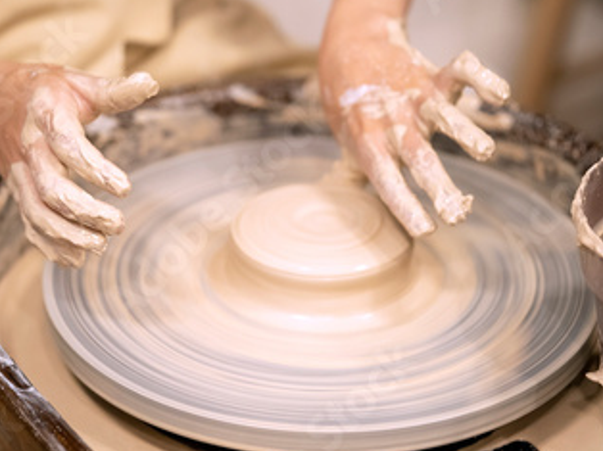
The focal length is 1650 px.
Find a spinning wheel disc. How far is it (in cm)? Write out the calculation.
Location: (317, 331)
Edges: (48, 308), (590, 327)
Size in pixels = √((590 − 48)² + (327 − 308)²) = 542 px
Real size ≈ 29.5 cm
Distance from the camera = focal length × real size / size in pixels = 1650 × 29.5 / 542 = 89.8 cm
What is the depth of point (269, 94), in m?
1.096
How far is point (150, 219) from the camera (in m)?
1.013
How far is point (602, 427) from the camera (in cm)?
85.3
